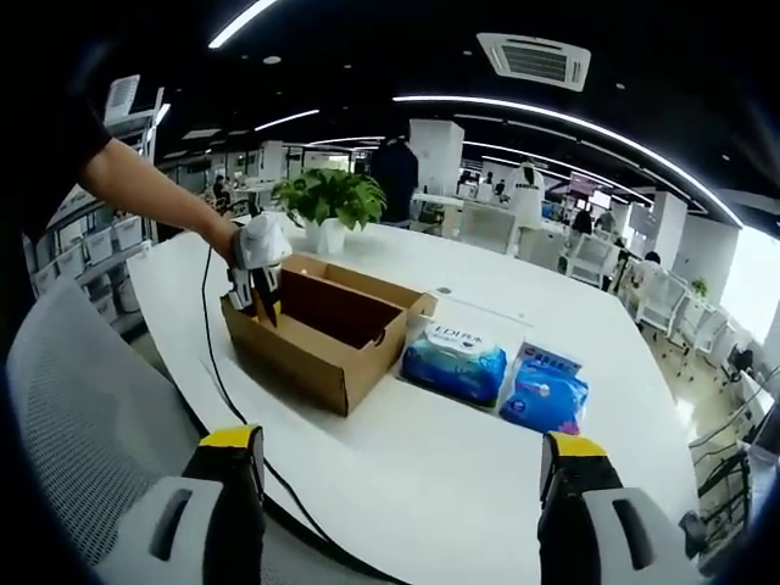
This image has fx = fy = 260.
the box at (336, 340) distance from lens (cm): 44.4
grip width for the blue tissue pack at (447, 360) (cm): 9.7
the blue tissue pack at (447, 360) vs the potted plant at (334, 200) nearer: blue tissue pack
length (the blue tissue pack at (447, 360)) (cm): 14.4
